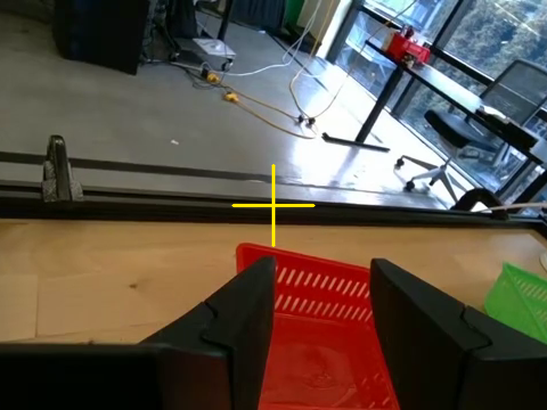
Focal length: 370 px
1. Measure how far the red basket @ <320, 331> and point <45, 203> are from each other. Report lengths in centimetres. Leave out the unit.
23.3
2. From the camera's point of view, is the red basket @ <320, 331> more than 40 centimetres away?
Nope
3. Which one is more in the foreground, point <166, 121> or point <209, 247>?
point <209, 247>
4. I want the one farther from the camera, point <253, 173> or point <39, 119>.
point <253, 173>
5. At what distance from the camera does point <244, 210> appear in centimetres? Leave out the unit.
36.4
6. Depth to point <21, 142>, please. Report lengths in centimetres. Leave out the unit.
163.0
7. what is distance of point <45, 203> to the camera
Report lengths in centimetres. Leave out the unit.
27.8
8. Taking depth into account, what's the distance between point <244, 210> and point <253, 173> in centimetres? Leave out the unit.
181.5
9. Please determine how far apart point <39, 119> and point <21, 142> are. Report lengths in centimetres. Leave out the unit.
22.7
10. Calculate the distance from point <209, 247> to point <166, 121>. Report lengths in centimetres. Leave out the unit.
208.2
